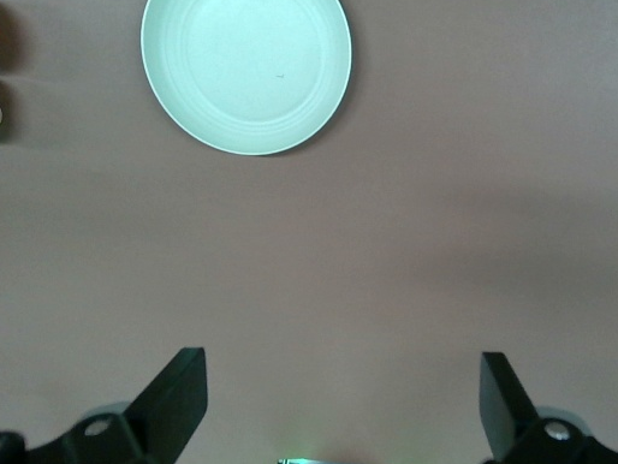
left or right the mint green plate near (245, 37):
left
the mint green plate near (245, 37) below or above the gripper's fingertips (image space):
above
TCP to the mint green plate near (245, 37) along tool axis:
38.0 cm
